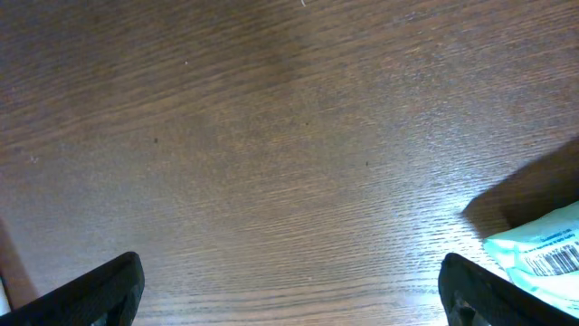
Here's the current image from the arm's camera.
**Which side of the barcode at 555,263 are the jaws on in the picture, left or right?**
left

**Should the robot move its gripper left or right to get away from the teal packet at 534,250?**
left

